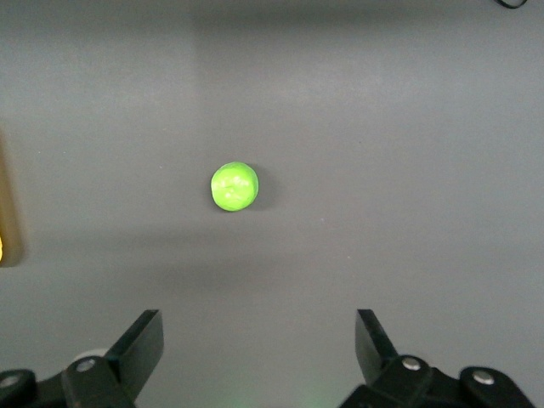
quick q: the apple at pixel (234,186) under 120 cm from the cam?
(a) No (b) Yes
b
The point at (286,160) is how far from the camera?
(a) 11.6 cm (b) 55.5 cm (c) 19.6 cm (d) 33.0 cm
b
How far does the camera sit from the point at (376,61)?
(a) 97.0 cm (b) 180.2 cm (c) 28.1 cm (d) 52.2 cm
d
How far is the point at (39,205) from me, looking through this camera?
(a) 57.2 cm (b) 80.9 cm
a
